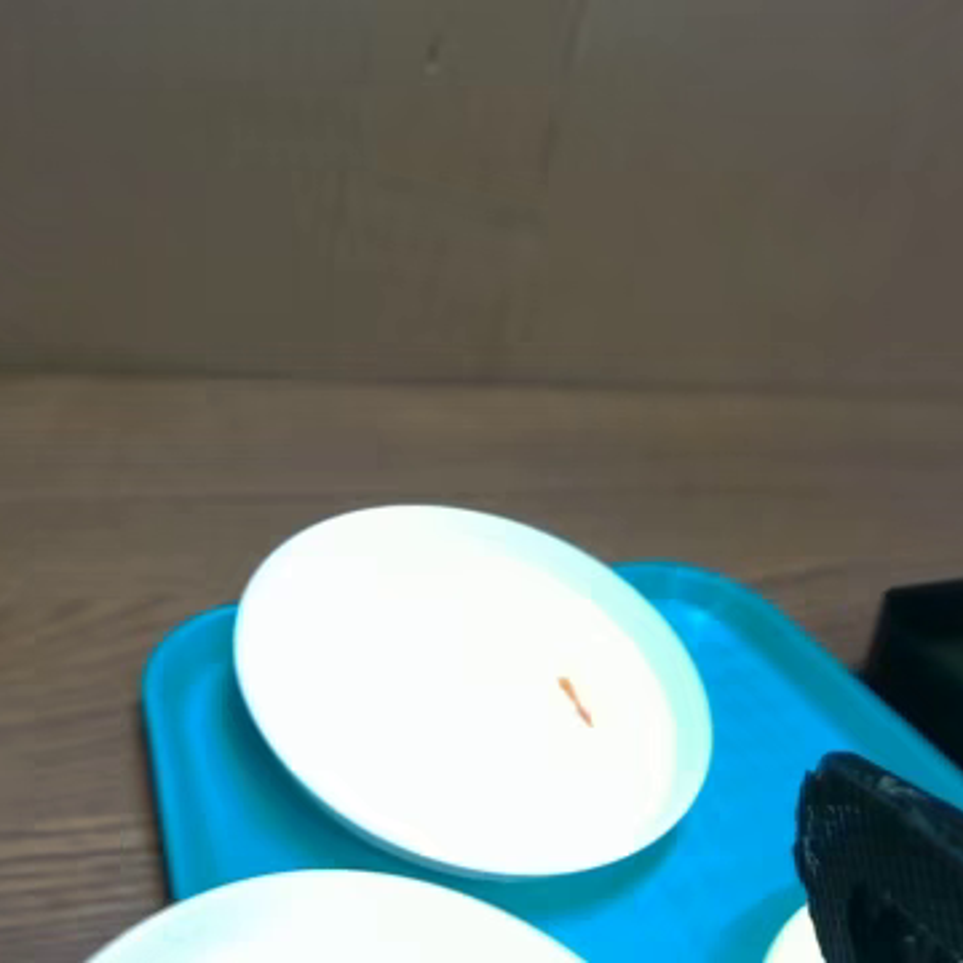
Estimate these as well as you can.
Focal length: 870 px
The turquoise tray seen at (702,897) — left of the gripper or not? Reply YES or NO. NO
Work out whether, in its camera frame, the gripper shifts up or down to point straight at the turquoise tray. The answer is down.
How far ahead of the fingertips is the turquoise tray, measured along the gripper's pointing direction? 0.130 metres more.
